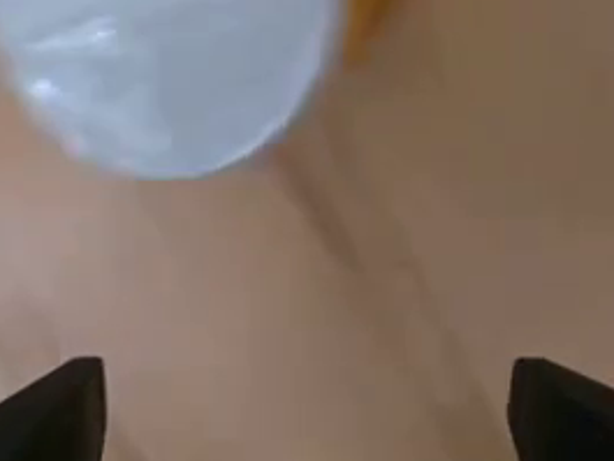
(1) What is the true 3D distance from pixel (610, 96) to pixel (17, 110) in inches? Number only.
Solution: 5.0
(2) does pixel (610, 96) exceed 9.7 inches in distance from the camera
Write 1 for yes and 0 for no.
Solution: 0
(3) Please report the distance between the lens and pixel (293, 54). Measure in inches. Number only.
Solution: 3.4
